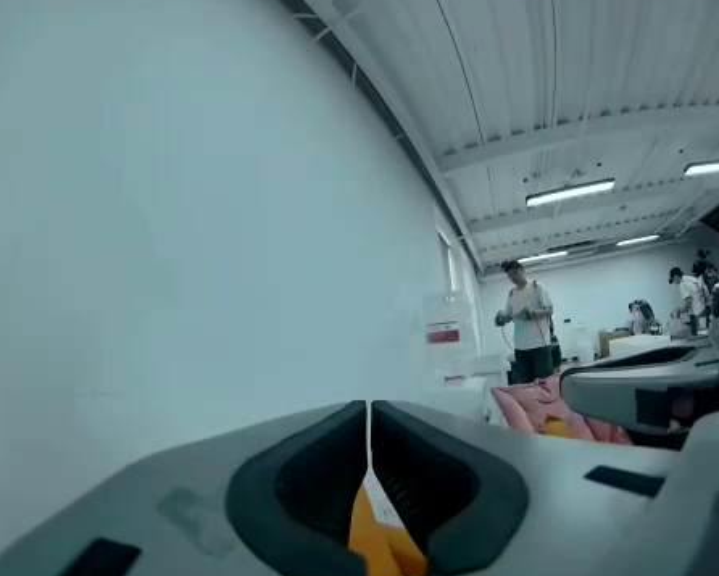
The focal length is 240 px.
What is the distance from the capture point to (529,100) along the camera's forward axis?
1.39 m

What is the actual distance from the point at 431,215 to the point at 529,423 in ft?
6.58

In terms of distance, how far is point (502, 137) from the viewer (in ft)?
5.98

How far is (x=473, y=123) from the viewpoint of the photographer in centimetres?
169.7

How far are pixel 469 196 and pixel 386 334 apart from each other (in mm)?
2526

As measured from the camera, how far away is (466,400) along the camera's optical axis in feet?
3.19

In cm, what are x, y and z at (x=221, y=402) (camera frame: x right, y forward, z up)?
(-27.4, 42.5, -22.9)

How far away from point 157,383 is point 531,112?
2.65 meters

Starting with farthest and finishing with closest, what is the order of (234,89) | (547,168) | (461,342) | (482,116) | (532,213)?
(532,213)
(547,168)
(482,116)
(461,342)
(234,89)

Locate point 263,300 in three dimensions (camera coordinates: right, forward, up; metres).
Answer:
(-0.228, 0.559, -0.031)

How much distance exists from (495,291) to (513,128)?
11.768 feet

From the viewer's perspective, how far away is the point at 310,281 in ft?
2.32

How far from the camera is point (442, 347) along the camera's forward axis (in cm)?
110.3

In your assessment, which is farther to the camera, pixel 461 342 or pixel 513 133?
pixel 513 133

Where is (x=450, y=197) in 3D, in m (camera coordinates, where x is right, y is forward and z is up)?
(1.006, 2.502, 0.998)

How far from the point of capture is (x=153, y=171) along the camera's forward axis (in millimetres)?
362

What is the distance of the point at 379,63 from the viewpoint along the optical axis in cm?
121.8

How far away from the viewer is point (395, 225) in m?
1.41

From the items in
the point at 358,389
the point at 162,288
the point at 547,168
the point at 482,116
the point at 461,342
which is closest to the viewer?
the point at 162,288

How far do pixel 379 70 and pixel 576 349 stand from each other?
19.795 feet

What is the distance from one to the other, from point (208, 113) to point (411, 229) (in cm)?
140.7

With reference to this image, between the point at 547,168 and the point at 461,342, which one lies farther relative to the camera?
the point at 547,168

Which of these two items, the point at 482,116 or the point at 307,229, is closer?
the point at 307,229
